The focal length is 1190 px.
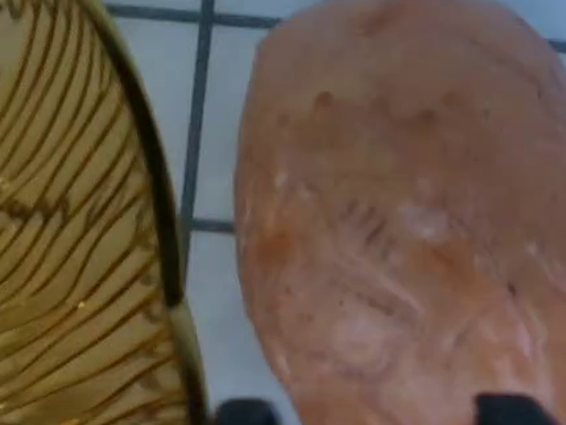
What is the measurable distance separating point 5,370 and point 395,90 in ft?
0.309

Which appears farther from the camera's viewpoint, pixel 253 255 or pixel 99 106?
pixel 99 106

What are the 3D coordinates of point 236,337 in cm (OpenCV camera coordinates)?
(-0.8, 2.3, 21.9)

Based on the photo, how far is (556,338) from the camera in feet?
0.527

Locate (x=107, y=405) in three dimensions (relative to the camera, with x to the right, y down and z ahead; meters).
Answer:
(-0.031, 0.034, 0.213)

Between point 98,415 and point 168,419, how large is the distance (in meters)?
0.015

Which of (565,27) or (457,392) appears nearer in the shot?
(457,392)

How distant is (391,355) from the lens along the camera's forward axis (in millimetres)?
163

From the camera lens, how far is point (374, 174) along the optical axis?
0.165 m

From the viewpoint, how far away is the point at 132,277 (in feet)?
0.701

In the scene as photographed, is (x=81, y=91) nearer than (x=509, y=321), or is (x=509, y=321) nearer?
(x=509, y=321)

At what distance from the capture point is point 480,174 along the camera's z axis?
0.530ft

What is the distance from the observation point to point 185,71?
0.740ft

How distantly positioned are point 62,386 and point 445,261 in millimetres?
85

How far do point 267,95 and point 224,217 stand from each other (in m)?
0.045

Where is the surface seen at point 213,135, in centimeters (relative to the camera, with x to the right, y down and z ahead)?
(-1.3, -1.4, 22.4)

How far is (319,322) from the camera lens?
167mm

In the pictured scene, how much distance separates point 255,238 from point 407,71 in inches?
1.33

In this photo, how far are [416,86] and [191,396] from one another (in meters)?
0.070

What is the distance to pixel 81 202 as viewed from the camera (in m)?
0.217

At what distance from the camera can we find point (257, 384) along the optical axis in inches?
8.60
